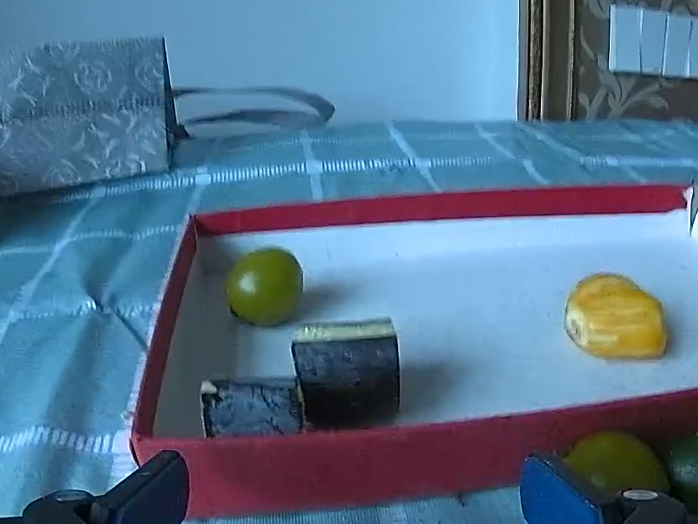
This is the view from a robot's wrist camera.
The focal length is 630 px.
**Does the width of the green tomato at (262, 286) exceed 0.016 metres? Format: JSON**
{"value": true}

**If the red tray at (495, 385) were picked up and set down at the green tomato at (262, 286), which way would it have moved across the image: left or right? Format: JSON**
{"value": "left"}

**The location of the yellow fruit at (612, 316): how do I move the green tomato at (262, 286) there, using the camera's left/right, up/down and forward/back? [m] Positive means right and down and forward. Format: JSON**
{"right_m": 0.150, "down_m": 0.013, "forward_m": -0.019}

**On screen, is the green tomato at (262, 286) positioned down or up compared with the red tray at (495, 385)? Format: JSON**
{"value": "up"}

